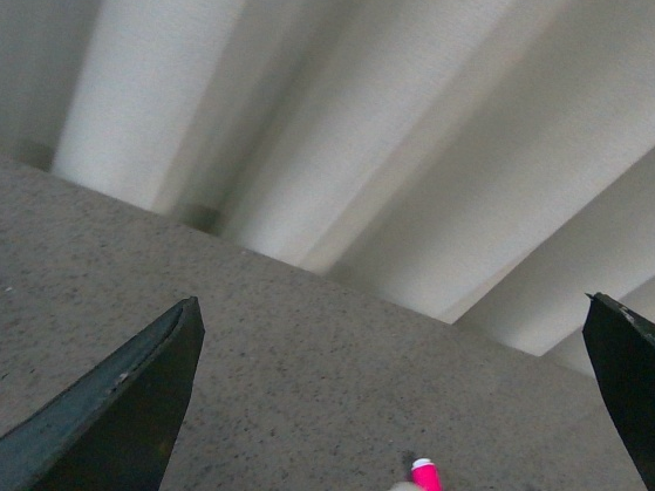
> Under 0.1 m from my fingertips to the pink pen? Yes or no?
no
